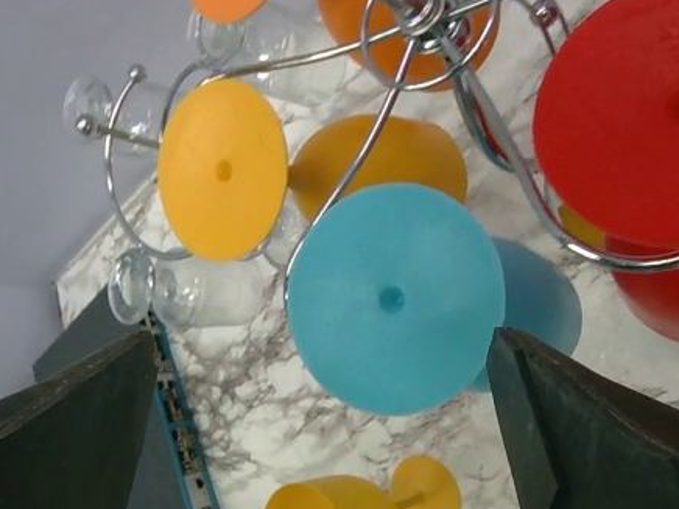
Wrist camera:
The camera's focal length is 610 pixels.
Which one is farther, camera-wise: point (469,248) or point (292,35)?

point (292,35)

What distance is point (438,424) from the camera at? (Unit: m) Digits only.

0.558

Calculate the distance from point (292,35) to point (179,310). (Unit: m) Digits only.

0.229

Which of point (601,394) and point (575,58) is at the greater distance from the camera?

point (575,58)

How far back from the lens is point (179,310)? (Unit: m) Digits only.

0.487

